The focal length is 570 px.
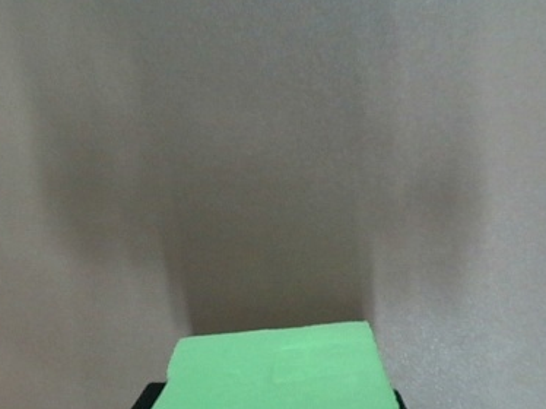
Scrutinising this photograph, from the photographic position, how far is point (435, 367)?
0.616ft

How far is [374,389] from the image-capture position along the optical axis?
13.0 centimetres

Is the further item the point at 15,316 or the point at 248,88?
the point at 15,316

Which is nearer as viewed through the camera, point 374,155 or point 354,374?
point 354,374

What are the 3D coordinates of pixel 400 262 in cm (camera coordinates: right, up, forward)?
(4.2, -1.9, 18.5)

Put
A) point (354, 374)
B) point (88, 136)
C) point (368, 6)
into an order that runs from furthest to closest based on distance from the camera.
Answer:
point (88, 136), point (368, 6), point (354, 374)

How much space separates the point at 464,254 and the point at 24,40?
6.38 inches

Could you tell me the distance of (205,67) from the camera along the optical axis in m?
0.186

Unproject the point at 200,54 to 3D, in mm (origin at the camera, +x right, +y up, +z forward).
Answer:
(-23, 48, 185)

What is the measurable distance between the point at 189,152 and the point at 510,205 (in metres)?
0.106

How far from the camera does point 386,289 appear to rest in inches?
7.35

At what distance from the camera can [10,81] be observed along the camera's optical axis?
0.645 feet

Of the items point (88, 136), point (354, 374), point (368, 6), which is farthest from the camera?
point (88, 136)

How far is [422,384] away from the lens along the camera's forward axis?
189 mm

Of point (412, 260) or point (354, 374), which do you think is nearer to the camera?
point (354, 374)

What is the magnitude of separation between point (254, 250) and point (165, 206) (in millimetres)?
34

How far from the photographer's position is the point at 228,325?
19.7 cm

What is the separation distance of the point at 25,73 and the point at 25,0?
0.023 m

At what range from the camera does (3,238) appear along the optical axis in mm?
206

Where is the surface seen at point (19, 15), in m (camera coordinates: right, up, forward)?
(-0.083, 0.062, 0.193)

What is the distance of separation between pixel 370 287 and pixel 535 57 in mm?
89

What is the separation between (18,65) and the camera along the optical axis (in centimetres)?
19.5

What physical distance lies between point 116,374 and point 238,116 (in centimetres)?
10.3
